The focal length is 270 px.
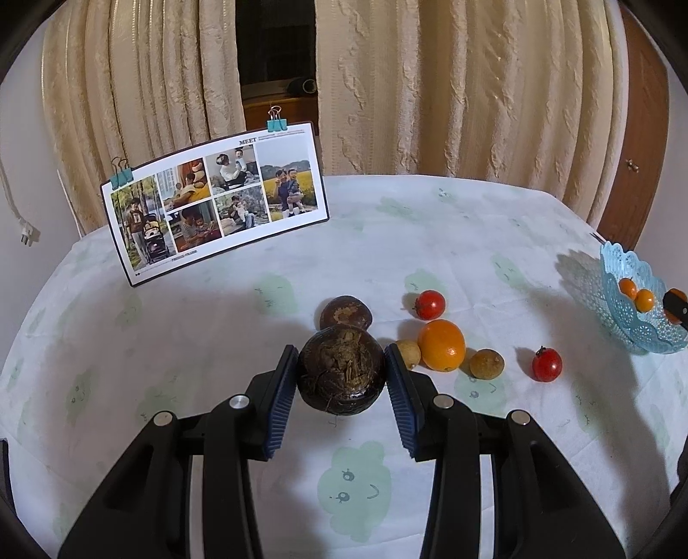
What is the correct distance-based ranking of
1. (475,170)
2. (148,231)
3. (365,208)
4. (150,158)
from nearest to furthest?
(148,231), (365,208), (150,158), (475,170)

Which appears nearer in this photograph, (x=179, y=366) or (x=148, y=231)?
(x=179, y=366)

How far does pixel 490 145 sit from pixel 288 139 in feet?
1.939

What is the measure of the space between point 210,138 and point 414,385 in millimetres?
626

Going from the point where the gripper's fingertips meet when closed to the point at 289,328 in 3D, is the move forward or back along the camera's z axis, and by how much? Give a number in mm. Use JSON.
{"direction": "forward", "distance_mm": 94}

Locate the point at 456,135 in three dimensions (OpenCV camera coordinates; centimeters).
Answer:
(28.4, -36.4, 53.3)

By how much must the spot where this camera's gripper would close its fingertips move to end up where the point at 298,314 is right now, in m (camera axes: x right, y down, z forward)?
(-0.039, -0.007, 0.106)

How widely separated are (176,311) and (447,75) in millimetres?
704

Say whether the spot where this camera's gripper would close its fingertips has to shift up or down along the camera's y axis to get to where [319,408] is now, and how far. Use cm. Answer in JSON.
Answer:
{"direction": "down", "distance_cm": 1.9}

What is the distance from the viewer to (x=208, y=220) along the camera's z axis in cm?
29.1

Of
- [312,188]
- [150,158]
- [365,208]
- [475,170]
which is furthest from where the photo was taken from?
[475,170]

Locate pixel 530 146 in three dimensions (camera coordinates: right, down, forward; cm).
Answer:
(61.7, -44.7, 61.4)

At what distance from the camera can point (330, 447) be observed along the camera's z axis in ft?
0.485

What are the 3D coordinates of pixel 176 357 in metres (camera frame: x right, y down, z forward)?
(-0.148, 0.066, 0.197)

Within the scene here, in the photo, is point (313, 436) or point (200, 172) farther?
point (200, 172)

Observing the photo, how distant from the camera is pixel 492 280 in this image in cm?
26.5

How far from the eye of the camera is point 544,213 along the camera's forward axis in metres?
0.409

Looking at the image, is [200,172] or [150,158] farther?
[150,158]

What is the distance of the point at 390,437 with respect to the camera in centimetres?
15.1

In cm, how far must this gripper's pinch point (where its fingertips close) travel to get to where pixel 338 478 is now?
8.6

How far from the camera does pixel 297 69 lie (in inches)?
23.32

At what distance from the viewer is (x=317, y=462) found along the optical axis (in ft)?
0.458

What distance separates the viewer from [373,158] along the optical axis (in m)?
0.615

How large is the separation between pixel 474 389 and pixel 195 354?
0.762 feet

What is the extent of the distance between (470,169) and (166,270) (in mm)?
784

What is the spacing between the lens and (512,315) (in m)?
0.225

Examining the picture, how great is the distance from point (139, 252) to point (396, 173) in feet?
1.832
